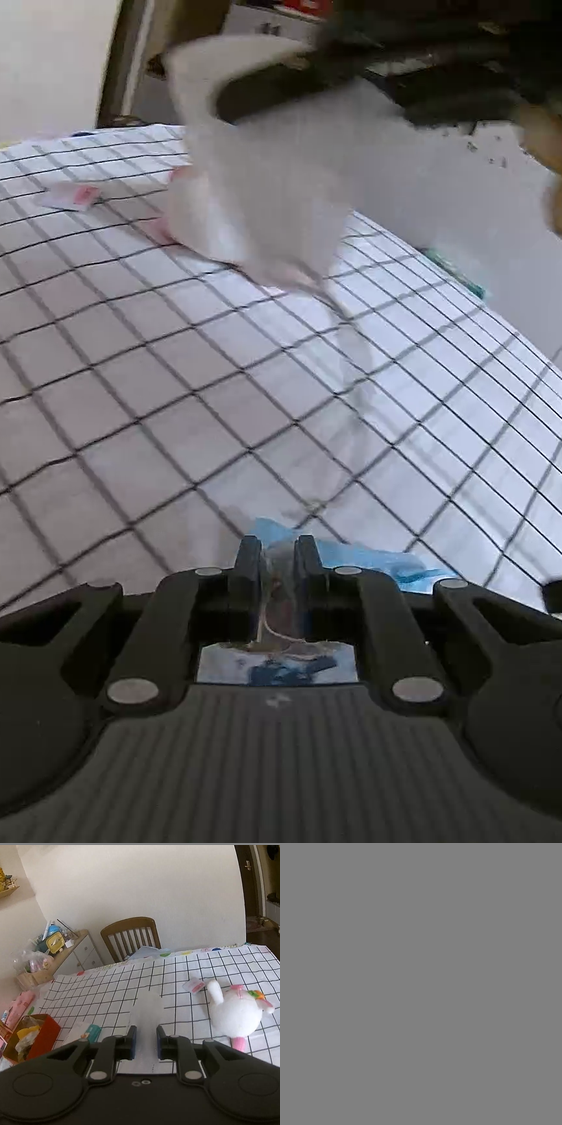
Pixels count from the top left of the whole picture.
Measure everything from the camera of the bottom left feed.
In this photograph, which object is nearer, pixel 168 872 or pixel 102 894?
pixel 168 872

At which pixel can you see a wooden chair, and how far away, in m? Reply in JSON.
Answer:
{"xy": [131, 937], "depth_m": 1.196}

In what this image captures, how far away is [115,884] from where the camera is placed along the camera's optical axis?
3.259 ft

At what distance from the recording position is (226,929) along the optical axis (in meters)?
1.098

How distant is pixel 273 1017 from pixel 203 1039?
16.9 centimetres

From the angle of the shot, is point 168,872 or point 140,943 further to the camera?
point 140,943

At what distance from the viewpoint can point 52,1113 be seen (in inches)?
1.22

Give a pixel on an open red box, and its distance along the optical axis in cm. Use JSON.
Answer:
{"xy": [42, 1037], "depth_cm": 37.6}

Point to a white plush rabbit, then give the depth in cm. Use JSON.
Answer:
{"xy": [236, 1015], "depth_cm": 22.7}

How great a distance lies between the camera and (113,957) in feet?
4.326

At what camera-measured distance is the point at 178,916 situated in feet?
3.612

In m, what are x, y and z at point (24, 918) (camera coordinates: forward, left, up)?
(0.945, 0.909, 0.529)

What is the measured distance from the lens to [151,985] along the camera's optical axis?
47.0cm

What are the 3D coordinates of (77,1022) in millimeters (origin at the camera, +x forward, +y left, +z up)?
(423, 177, -103)

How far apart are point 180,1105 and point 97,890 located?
1283mm

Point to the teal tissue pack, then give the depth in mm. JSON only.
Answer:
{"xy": [92, 1033], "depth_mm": 370}

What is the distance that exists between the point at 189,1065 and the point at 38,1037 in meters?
0.441

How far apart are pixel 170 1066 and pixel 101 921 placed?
119.0 cm

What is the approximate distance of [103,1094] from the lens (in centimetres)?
4.5

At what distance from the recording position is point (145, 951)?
1.095 metres

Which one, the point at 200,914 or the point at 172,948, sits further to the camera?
the point at 172,948
